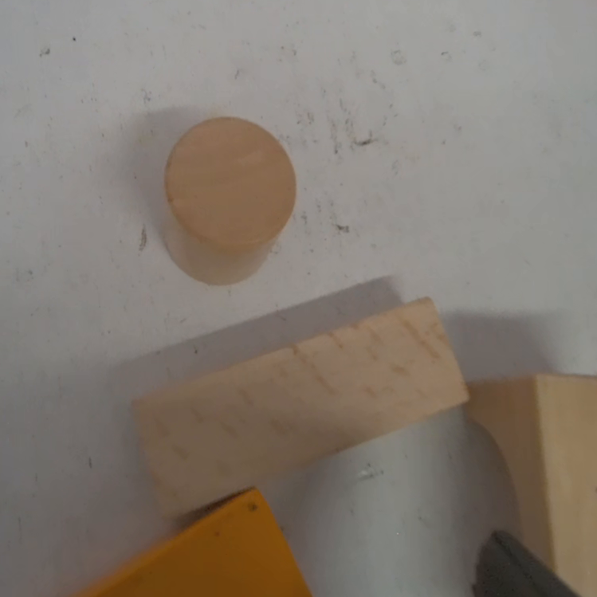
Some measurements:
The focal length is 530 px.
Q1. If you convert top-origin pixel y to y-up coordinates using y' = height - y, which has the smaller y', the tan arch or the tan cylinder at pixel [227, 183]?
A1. the tan arch

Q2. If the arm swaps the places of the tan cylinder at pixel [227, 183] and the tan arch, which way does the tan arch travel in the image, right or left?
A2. left

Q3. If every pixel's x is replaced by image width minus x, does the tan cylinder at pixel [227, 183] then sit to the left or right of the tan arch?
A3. right

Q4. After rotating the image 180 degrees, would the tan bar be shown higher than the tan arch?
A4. no

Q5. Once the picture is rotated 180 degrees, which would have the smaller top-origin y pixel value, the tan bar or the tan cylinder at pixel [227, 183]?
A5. the tan bar

